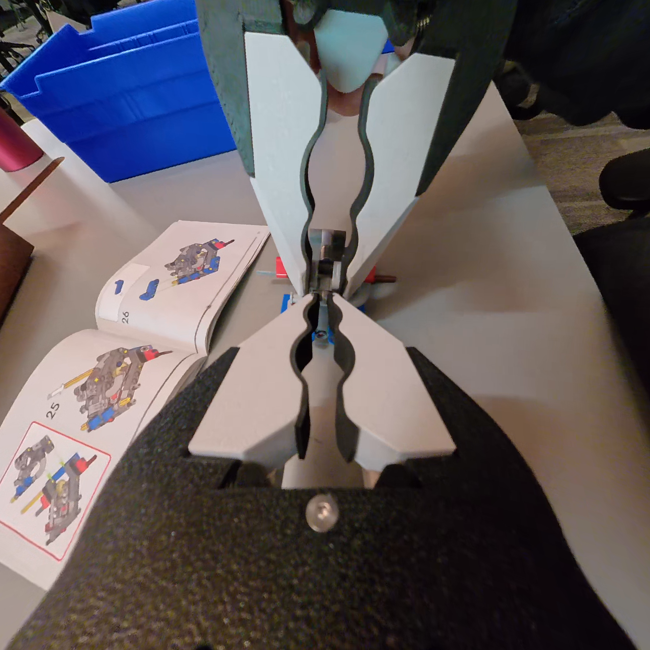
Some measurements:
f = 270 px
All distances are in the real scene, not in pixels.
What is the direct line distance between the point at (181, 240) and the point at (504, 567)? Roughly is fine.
I get 29 cm.
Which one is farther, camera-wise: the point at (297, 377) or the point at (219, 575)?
It would be the point at (297, 377).
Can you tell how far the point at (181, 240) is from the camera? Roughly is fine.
I'd estimate 25 cm.
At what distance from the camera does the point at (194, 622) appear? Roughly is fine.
I'd say 4 cm.
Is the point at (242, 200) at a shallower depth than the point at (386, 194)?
nope
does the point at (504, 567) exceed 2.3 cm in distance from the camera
yep
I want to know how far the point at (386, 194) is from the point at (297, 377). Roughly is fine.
Straight line: 8 cm.
